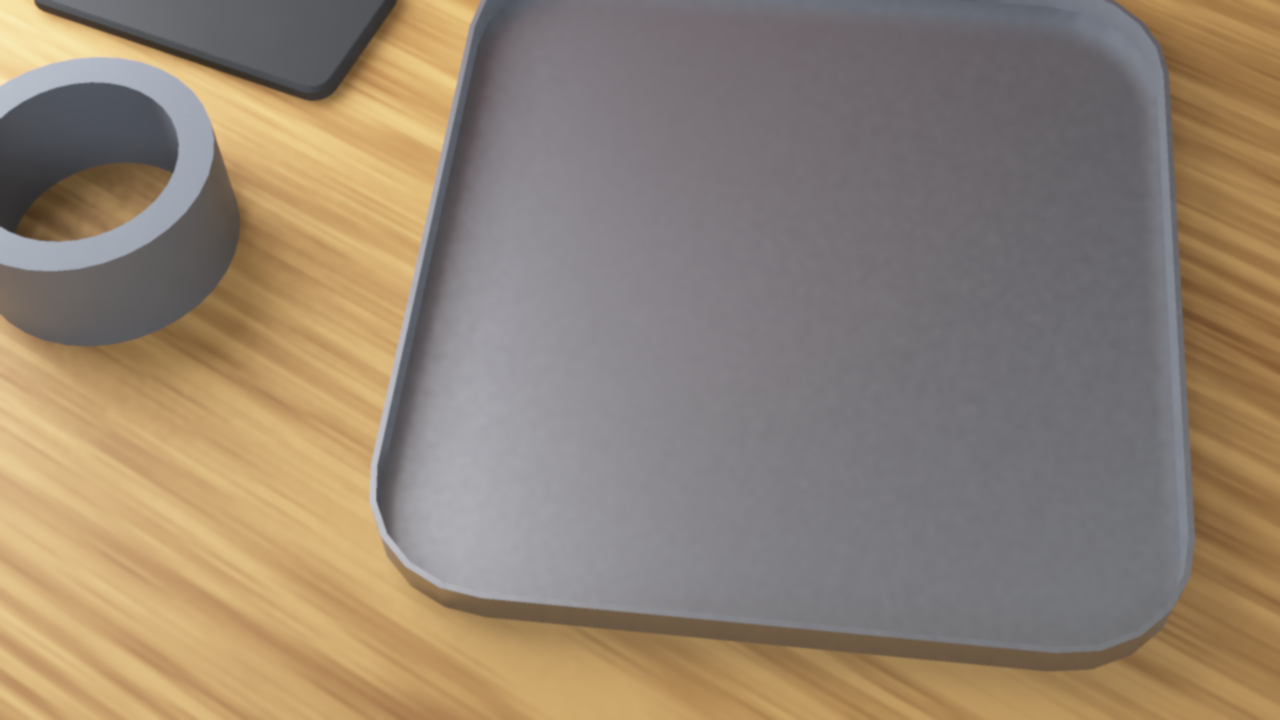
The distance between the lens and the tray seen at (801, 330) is sixty-nine centimetres.
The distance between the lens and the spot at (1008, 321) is sixty-nine centimetres.
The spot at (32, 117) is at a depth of seventy centimetres.
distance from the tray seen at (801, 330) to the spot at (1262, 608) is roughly nineteen centimetres
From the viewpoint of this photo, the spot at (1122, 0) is seventy-eight centimetres away.
